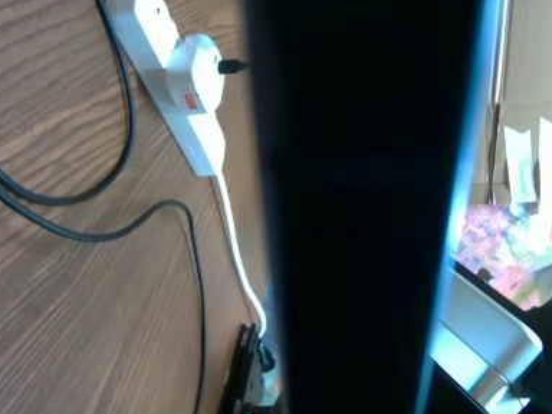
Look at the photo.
[request] What's the camera's distance to the socket at <155, 23>?
[reply] Roughly 39.5 cm.
[request] Find the depth of the surface at <13, 15>.
[reply] Roughly 28.2 cm.
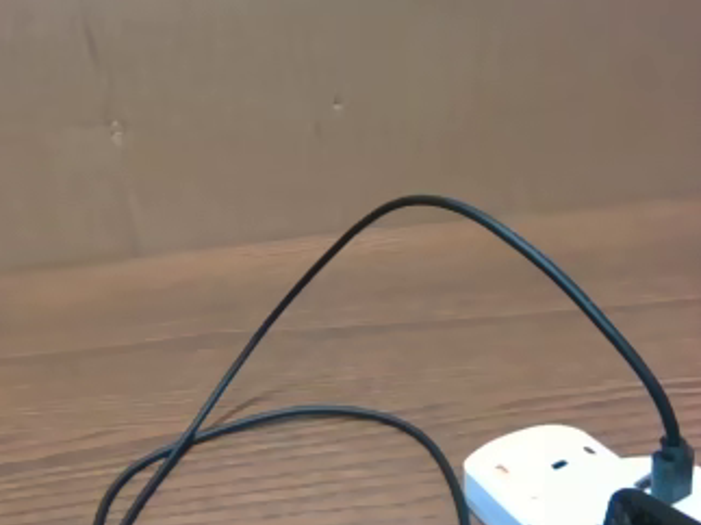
[request] What's the camera's distance to the socket at <552, 495>?
[reply] Roughly 30.5 cm.
[request] Find the depth of the surface at <289, 170>.
[reply] Roughly 61.7 cm.
